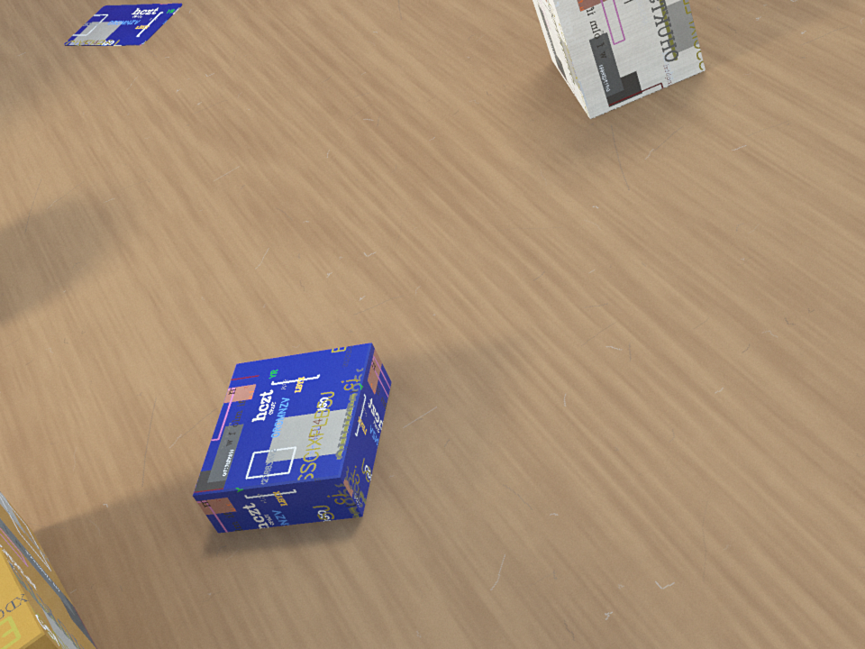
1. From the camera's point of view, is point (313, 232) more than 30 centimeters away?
yes
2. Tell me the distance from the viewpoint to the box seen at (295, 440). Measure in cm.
58.5
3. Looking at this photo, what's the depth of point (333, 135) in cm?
81.4
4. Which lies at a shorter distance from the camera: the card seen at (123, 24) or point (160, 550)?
point (160, 550)
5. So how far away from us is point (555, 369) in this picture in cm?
60.5
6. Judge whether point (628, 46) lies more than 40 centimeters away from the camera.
yes
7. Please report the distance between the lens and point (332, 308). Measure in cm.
69.1
